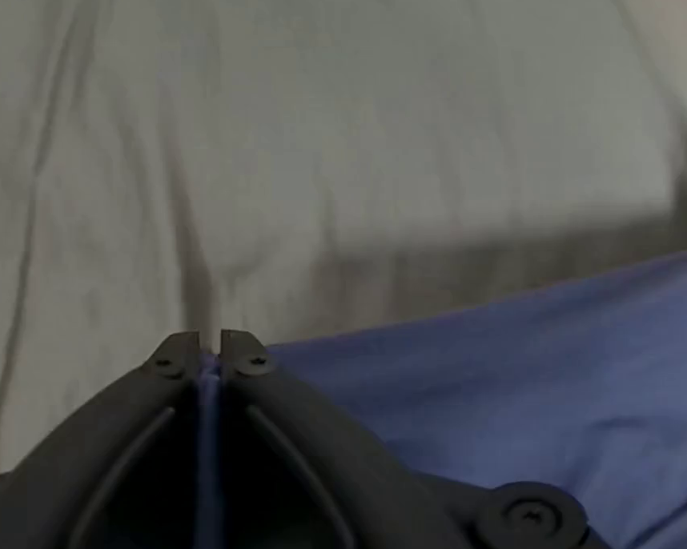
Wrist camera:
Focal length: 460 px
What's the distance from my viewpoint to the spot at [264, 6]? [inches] about 9.7 inches
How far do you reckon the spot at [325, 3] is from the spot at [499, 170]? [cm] about 15.4 centimetres
